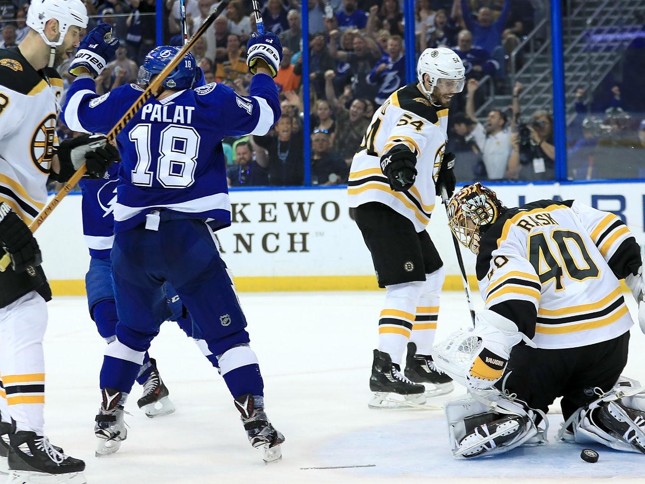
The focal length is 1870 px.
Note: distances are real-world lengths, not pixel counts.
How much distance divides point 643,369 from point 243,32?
32.5ft

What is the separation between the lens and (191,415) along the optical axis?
6.91 metres

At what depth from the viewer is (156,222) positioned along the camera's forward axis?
548 cm

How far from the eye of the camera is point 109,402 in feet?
18.7

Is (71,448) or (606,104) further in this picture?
(606,104)

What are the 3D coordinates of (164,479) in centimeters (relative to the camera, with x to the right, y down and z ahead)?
(-44, 65, 516)

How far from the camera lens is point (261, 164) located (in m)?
16.4

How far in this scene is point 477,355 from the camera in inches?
199

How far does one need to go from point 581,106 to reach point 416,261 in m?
8.62

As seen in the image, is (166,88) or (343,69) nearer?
(166,88)

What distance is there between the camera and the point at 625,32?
637 inches

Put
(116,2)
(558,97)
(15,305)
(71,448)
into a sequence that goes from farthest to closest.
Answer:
(116,2) → (558,97) → (71,448) → (15,305)

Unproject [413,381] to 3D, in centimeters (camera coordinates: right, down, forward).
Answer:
(38, 58, 780)

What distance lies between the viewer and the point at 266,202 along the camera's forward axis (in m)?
15.9

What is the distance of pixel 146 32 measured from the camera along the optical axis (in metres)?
17.3

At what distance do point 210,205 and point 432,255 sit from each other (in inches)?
94.1

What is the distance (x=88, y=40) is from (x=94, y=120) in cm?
42

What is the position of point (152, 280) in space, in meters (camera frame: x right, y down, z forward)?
(-0.51, 0.11, 5.61)

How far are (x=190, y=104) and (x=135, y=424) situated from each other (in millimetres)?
1574

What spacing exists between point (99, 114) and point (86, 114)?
71mm

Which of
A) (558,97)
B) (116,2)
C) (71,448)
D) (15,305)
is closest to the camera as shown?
(15,305)

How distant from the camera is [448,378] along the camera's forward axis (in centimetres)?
769
